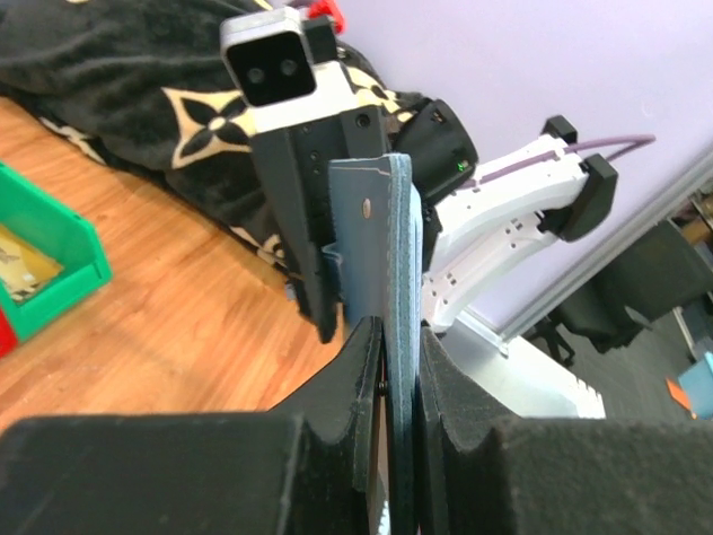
1. Looking at this photo, is the spot at pixel (612, 325) or the spot at pixel (289, 43) farther from where the picture was taken?
1: the spot at pixel (289, 43)
2: the spot at pixel (612, 325)
2
2. Guess how far the spot at pixel (2, 187) is from the lens.
1: 1094 mm
2: 537 mm
3: 263 mm
2
3. Depth of the spot at pixel (508, 296) from the viewer?
1: 4302 mm
2: 941 mm
3: 2012 mm
2
4. Measure how far the spot at pixel (289, 43) and the spot at pixel (610, 369) are from each other.
1: 6268 mm
2: 20441 mm
3: 3471 mm
4: 11319 mm
3
5. If you measured from the camera, would the spot at pixel (332, 139) or the spot at pixel (574, 19) be closer?
1: the spot at pixel (332, 139)
2: the spot at pixel (574, 19)
1
